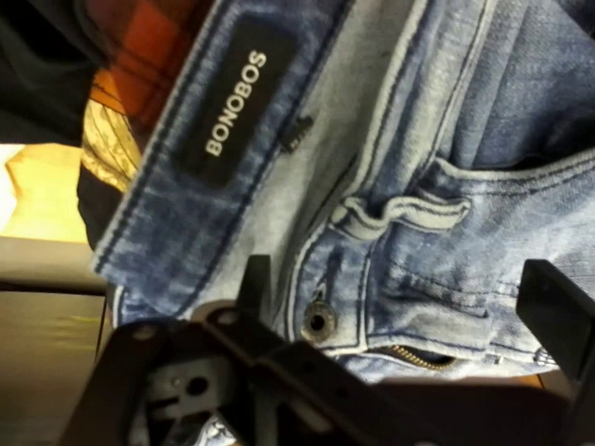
- the surface at x=458, y=31 or the surface at x=252, y=208 farther away: surface at x=252, y=208
- the surface at x=107, y=145 or the surface at x=55, y=327 farther away: surface at x=55, y=327
- the surface at x=361, y=228 or the surface at x=58, y=288 farther away: surface at x=58, y=288
- the surface at x=212, y=155 camera distance (millimetres): 154
